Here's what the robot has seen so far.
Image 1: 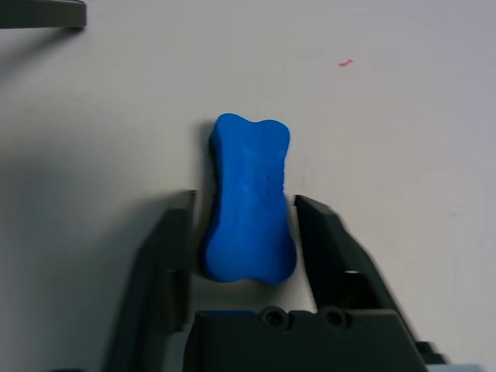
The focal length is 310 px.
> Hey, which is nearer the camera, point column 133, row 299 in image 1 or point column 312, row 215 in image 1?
point column 133, row 299 in image 1
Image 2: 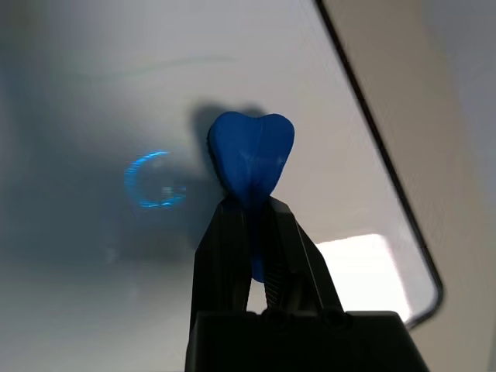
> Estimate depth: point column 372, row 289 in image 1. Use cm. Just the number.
8.3
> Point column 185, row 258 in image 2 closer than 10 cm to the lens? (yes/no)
No.
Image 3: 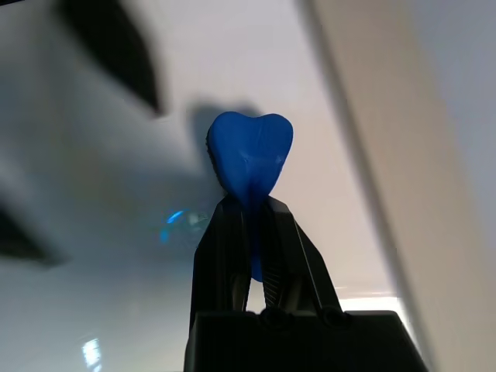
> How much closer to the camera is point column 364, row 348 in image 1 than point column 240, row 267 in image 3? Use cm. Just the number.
2.6
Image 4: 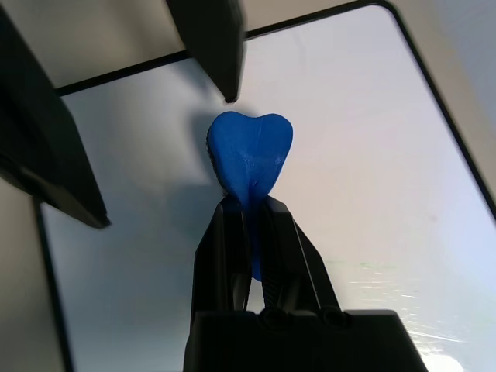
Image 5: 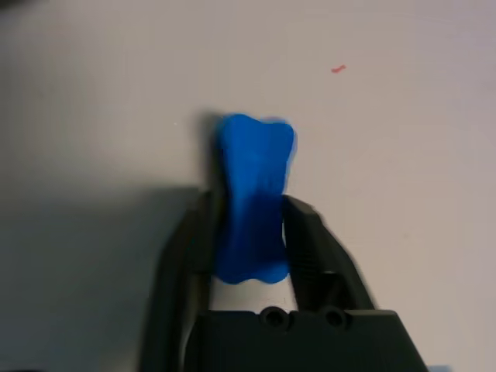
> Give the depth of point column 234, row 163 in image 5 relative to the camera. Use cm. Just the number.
13.5
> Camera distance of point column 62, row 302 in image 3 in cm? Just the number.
15.6
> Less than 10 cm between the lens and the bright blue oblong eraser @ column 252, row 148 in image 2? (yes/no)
No.
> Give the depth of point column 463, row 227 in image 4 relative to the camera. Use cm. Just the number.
16.9
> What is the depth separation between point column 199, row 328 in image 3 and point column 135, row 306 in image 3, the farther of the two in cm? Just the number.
9.9
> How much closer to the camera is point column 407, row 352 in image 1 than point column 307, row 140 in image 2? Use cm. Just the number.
11.2
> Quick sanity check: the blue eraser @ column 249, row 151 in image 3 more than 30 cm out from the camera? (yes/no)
No.
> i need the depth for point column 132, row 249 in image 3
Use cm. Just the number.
16.4
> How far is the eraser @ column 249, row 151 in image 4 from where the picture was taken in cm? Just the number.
12.8
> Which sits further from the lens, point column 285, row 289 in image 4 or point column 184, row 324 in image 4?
point column 184, row 324 in image 4
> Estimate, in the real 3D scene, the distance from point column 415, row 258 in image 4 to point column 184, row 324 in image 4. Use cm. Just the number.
13.0
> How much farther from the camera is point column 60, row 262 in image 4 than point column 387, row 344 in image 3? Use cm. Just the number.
10.5
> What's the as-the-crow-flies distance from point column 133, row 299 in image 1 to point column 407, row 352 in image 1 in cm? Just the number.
6.1
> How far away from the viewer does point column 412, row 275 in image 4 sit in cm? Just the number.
16.4
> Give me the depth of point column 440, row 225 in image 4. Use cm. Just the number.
16.9
